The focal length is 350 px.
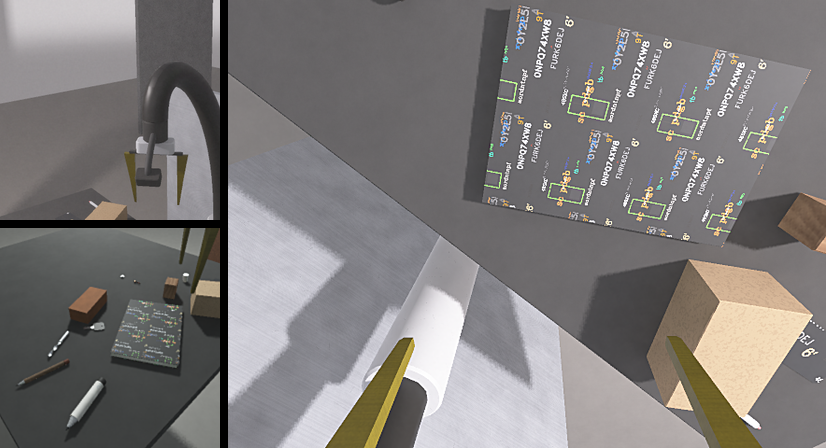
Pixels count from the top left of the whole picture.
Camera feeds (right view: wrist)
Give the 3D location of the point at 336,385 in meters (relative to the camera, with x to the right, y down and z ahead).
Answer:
(-0.273, 0.232, 0.502)

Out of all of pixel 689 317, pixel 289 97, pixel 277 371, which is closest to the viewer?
pixel 289 97

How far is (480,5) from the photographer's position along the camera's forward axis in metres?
0.244

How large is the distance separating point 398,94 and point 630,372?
364 millimetres

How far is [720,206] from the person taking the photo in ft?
0.951

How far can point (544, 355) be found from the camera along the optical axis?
0.928 m

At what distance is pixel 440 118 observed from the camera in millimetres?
277

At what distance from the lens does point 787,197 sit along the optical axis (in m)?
0.299

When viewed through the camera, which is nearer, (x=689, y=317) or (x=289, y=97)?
(x=289, y=97)

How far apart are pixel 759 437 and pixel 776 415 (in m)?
0.041

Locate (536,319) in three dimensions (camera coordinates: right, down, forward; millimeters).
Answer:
(29, 280, 1026)

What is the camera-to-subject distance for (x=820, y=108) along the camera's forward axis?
267mm

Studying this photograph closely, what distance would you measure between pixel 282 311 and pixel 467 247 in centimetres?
37.8

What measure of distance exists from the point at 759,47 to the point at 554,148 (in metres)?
0.161

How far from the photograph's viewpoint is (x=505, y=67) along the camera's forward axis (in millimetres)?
248

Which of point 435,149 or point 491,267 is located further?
point 491,267

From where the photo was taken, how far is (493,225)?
317 mm

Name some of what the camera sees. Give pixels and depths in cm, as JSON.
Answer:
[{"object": "box", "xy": [727, 331], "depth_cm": 28.4}, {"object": "card", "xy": [809, 353], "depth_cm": 37.2}, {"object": "book", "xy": [632, 126], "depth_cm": 26.4}]
